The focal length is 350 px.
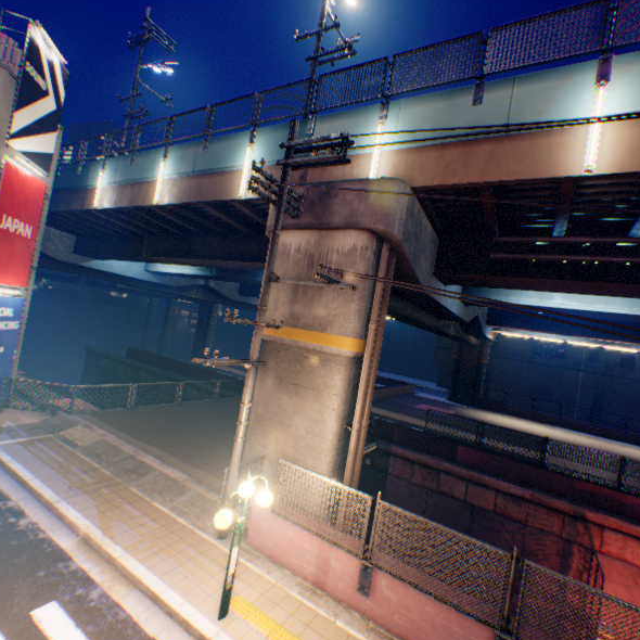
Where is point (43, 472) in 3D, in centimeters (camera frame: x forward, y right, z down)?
(978, -763, 422)

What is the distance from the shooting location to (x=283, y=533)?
7.50 m

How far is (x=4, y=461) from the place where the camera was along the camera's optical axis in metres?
10.1

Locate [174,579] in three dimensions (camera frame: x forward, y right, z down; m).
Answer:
(6.63, -2.77, 4.95)

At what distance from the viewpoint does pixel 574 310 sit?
14.6 m

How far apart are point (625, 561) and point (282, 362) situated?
569 inches

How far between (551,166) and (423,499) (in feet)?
47.6

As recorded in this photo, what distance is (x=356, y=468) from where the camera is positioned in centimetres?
941

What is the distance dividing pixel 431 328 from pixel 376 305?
37.4ft

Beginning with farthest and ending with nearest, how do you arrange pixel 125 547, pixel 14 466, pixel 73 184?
pixel 73 184 > pixel 14 466 > pixel 125 547

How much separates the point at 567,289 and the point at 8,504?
1663 centimetres

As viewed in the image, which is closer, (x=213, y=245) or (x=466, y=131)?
(x=466, y=131)

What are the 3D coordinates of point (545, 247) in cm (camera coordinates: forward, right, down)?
(1043, 687, -220)

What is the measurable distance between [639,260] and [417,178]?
6.26 meters

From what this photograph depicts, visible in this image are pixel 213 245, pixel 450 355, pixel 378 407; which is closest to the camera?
pixel 213 245

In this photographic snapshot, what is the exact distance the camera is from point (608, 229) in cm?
965

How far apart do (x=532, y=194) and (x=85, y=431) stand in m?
16.1

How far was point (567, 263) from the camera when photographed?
10073mm

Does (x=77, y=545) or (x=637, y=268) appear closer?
(x=77, y=545)

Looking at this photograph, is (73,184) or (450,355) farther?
(450,355)

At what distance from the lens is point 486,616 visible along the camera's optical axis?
18.0 feet

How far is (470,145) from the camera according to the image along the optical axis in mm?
8568

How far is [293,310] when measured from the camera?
986 centimetres
